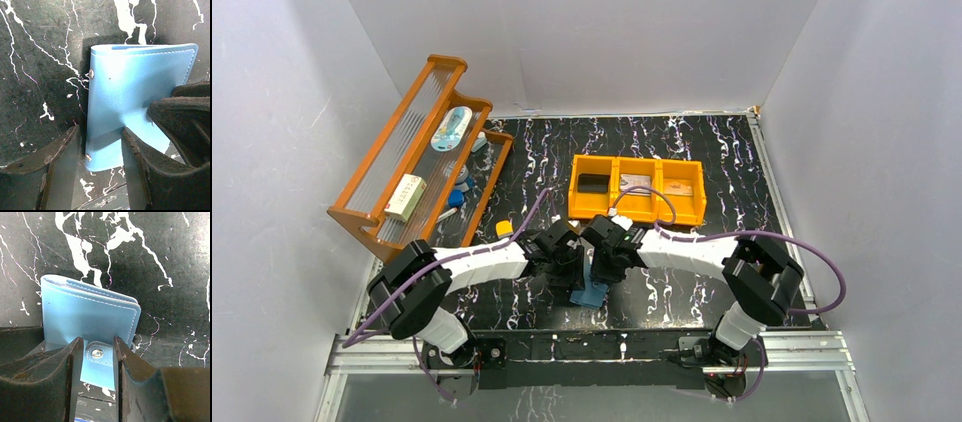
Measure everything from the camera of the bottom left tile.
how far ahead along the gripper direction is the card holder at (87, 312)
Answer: Close to 1.1 centimeters.
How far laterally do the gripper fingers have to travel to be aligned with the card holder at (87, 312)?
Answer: 0.6 centimeters to the left to line up with the card holder at (87, 312).
